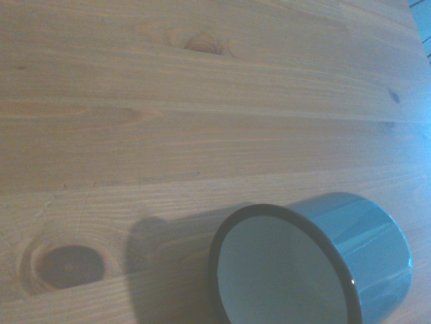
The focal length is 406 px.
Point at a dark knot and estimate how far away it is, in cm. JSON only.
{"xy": [69, 266], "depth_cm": 19.6}
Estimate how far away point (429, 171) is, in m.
0.460
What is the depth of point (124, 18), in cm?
26.0
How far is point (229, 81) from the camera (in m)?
0.304
